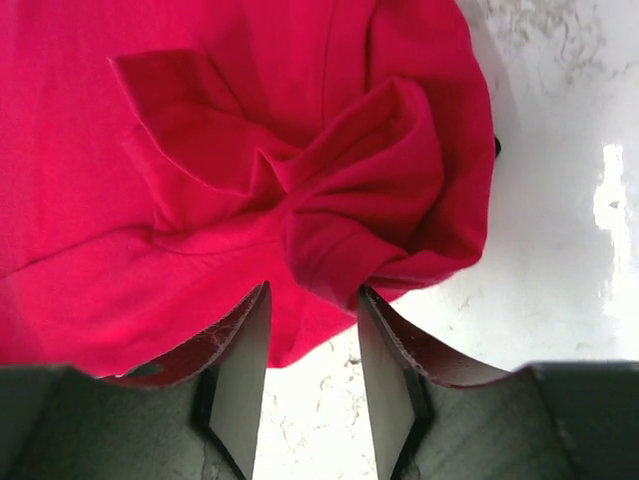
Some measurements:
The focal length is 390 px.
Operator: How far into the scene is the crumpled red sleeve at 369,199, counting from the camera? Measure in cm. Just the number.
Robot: 14.9
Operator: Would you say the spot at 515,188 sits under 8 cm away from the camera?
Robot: No.
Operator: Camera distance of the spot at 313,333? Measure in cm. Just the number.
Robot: 21.3
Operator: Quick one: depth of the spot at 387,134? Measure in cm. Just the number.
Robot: 15.4
